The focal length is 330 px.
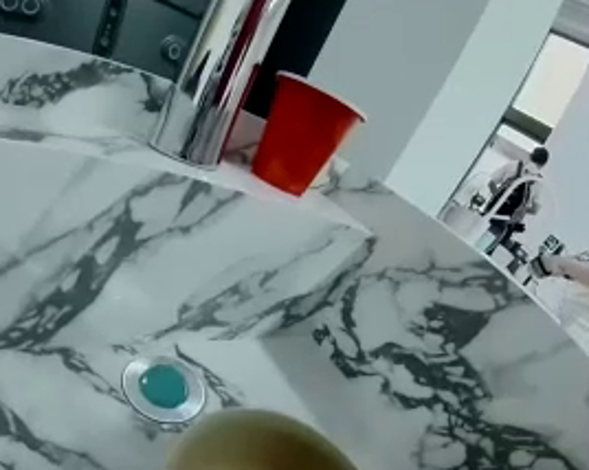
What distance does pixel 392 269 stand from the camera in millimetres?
317

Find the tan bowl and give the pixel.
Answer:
(256,451)

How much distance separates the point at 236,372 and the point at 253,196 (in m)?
0.139

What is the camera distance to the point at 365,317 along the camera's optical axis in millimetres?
324

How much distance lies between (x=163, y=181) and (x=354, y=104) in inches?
16.73

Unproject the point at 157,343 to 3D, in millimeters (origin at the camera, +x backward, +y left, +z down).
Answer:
(-223, 101, 79)

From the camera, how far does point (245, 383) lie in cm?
23.9

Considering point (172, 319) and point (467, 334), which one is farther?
point (467, 334)

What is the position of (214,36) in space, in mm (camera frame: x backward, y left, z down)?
(-179, 39, -113)

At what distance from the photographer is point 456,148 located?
527 mm

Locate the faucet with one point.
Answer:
(256,5)

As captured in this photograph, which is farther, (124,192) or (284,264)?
(284,264)

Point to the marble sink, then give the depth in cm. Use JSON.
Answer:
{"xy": [1, 356], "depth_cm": 13.8}

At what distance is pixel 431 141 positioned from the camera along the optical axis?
0.482 m

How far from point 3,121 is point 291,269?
0.719ft

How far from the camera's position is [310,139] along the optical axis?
0.819ft

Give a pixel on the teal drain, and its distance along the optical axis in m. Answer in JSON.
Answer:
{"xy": [161, 389], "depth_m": 0.189}

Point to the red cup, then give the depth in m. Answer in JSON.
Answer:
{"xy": [299, 130], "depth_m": 0.246}

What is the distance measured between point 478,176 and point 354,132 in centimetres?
566.1

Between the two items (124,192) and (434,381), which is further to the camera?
(434,381)

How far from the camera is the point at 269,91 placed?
2.574 feet

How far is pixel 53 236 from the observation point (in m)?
0.140
